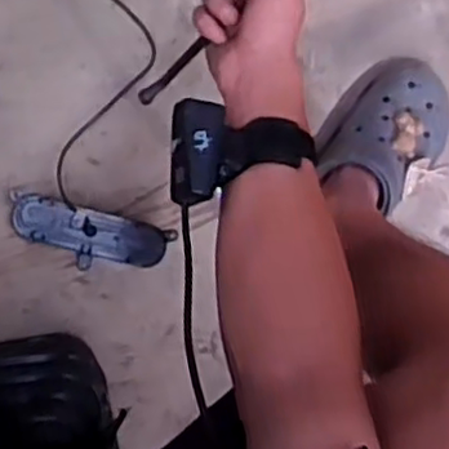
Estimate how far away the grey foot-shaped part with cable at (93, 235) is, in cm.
82.3
